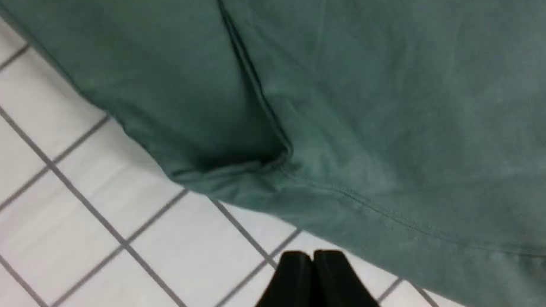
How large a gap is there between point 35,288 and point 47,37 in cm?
11.2

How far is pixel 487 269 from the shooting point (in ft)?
0.816

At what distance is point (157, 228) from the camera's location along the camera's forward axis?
246 mm

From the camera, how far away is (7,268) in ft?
0.786

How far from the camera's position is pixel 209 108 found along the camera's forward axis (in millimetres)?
249

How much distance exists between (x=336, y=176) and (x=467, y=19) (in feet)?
0.331

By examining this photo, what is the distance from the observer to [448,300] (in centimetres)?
25.1

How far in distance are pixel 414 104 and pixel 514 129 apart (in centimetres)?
5.0

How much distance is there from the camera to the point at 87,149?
0.811 feet

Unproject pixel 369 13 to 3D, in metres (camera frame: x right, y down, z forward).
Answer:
(0.046, -0.067, 0.257)

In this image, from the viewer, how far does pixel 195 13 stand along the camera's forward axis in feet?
0.836

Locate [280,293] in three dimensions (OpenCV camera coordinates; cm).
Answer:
(0.1, 2.5, 9.5)

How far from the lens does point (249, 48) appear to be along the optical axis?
0.253m

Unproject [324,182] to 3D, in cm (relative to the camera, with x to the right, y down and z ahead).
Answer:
(2.4, 1.3, 24.7)

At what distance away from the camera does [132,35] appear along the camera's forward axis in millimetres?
252

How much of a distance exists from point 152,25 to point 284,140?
8.1 cm

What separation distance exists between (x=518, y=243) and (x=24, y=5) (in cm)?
25.4
